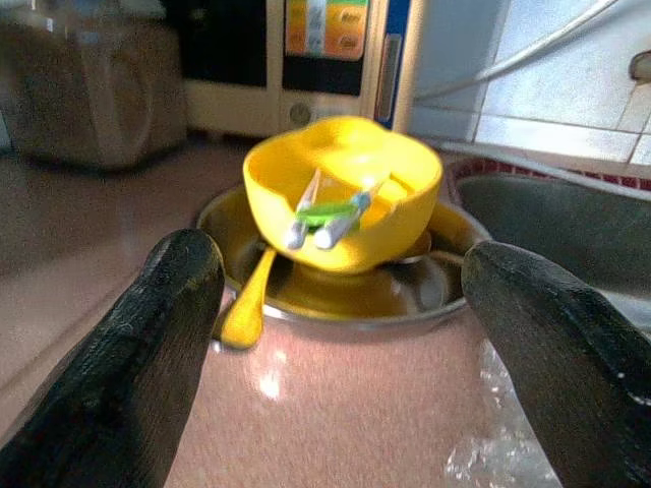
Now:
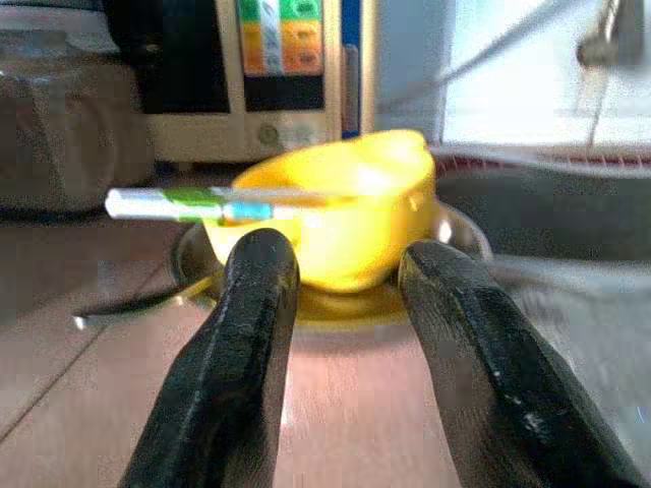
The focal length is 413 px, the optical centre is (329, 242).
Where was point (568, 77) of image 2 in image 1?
[616, 92]
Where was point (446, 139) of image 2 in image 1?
[479, 139]
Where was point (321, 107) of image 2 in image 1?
[357, 93]
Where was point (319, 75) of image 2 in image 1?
[359, 61]
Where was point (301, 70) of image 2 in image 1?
[341, 54]
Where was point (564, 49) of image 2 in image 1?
[617, 61]
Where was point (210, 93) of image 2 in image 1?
[248, 65]
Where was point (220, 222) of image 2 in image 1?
moved
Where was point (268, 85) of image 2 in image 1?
[306, 66]
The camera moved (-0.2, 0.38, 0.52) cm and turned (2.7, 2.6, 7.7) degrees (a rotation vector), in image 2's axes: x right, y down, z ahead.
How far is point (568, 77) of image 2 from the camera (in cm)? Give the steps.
Same point in image 1: (616, 92)
Lens distortion: small
Corrected for the turn = (616, 92) rotated by (-2.7, -2.6, -7.7) degrees = (564, 84)
Parallax in y = 84 - 77 = 7 px, too small to triangulate
Depth ≈ 48.6 cm
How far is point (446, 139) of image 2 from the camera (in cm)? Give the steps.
Same point in image 1: (479, 139)
Lens distortion: small
Corrected for the turn = (479, 139) rotated by (-2.7, -2.6, -7.7) degrees = (443, 143)
Parallax in y = 143 - 139 = 4 px, too small to triangulate
Depth ≈ 52.5 cm
